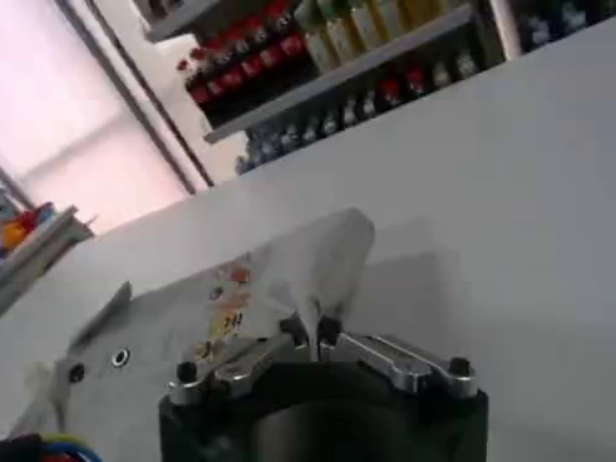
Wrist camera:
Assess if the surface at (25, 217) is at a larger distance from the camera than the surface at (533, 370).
yes
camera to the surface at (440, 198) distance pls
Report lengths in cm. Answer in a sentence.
The distance between the lens and the surface at (440, 198) is 31.4 centimeters.
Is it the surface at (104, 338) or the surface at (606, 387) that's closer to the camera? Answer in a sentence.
The surface at (104, 338) and the surface at (606, 387) differ in depth, and the closer of them is the surface at (606, 387).
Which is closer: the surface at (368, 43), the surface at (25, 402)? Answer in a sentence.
Weighing the surface at (368, 43) against the surface at (25, 402) for camera distance, the nearer is the surface at (25, 402).
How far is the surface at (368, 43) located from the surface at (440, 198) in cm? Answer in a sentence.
The surface at (368, 43) and the surface at (440, 198) sit about 98.8 centimeters from each other.
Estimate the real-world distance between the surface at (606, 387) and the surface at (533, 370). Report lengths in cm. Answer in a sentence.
Measured in 3D, the distance from the surface at (606, 387) to the surface at (533, 370) is 2.6 centimeters.
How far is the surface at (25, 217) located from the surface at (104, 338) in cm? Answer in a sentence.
The distance of the surface at (25, 217) from the surface at (104, 338) is about 119.5 centimeters.
